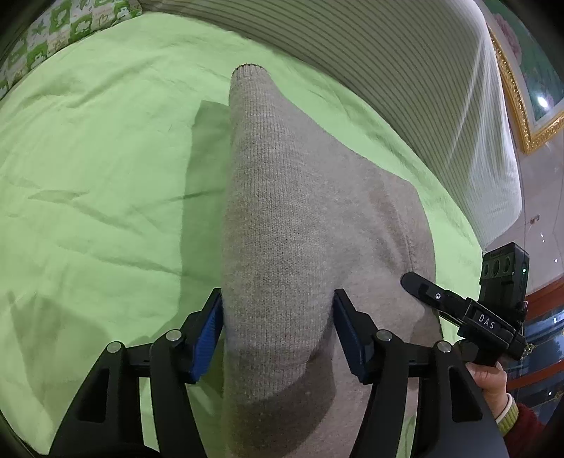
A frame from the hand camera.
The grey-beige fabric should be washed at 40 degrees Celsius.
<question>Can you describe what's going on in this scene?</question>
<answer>Black gripper jaws are holding a bunched-up grey-beige piece of fabric above a light green sheet. A hand grips a black device at the right, and a pale ribbed roll and a gold-framed mirror-like object are visible beyond.</answer>
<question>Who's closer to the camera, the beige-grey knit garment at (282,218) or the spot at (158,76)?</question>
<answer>The beige-grey knit garment at (282,218)</answer>
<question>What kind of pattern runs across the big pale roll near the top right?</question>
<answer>Thin parallel stripes or ribs.</answer>
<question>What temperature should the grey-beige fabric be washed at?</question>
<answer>It should be washed at 40 degrees Celsius.</answer>
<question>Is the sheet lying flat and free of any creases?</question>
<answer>No, it's wrinkled.</answer>
